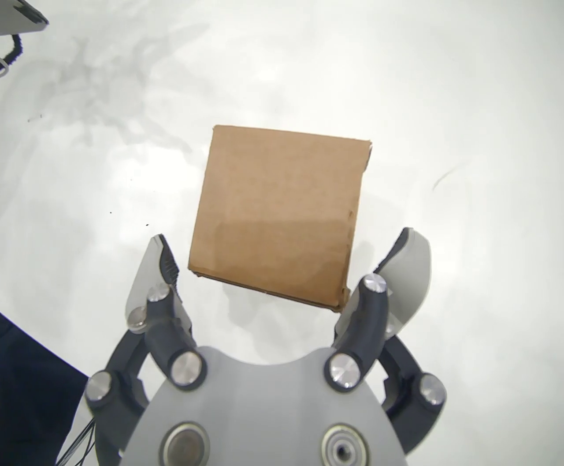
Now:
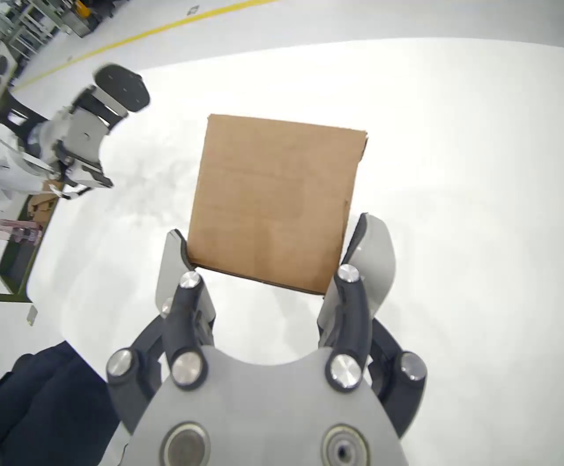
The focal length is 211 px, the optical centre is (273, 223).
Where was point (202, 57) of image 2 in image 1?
out of view
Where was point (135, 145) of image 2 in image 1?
[73, 18]
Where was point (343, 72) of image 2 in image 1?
out of view
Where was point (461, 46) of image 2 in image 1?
out of view
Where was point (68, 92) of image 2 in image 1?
out of view
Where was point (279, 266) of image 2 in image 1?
moved
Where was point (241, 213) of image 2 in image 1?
moved
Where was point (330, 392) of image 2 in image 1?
on the gripper
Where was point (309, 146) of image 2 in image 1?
moved
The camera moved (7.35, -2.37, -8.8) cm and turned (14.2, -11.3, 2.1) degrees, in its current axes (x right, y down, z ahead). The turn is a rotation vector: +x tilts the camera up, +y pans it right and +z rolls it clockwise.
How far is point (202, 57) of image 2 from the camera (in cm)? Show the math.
In image 1: out of view, so can't triangulate
Depth ≈ 143.7 cm
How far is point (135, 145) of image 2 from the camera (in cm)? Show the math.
In image 1: (73, 18)
Lens distortion: too large to triangulate
Depth ≈ 41.4 cm
